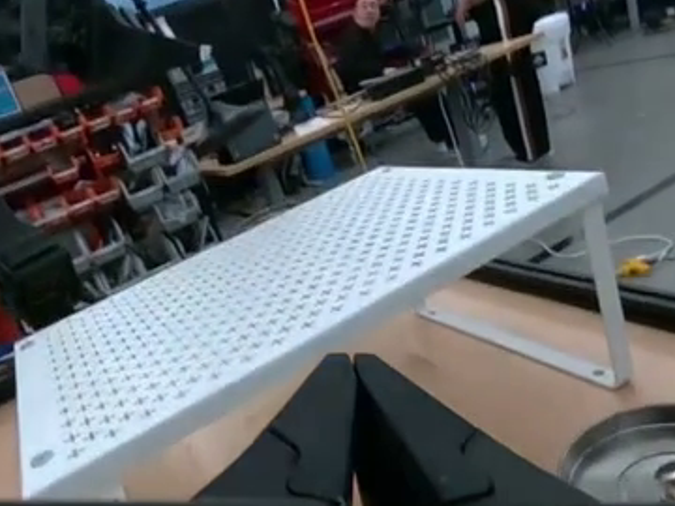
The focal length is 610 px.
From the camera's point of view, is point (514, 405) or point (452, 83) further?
point (452, 83)

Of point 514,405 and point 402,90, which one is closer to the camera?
point 514,405

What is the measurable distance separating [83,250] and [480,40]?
2.594m

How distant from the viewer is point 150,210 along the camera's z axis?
91.15 inches

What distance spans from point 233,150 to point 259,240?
6.682ft

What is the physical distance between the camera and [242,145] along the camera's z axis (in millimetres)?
2412

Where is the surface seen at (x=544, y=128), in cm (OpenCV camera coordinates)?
(122.4, -74.0, 375.4)

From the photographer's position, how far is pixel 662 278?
2.170 m

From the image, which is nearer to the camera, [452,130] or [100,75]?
[100,75]

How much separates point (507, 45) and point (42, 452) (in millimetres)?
3439

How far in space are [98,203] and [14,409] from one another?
1.723 metres

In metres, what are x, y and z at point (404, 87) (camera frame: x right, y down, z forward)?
(0.307, -0.781, 2.931)

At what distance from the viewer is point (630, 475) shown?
20.8cm

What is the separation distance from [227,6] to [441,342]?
367.1 centimetres

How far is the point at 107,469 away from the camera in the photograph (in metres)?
0.227

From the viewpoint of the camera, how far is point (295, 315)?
0.291 metres

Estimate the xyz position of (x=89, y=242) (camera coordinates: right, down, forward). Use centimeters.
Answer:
(-95.5, -4.0, 226.3)

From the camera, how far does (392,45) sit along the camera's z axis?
3.516 meters

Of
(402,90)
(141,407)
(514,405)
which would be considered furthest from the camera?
(402,90)

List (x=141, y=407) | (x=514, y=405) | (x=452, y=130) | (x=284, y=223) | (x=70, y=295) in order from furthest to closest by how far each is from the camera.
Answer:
(x=452, y=130) → (x=70, y=295) → (x=284, y=223) → (x=514, y=405) → (x=141, y=407)

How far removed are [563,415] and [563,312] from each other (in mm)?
125

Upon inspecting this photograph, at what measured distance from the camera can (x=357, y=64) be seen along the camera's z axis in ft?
11.362

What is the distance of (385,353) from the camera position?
20.04 inches
